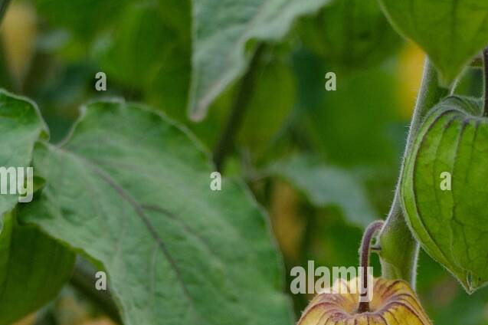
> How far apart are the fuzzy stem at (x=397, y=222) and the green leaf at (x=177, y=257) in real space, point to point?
0.06 m
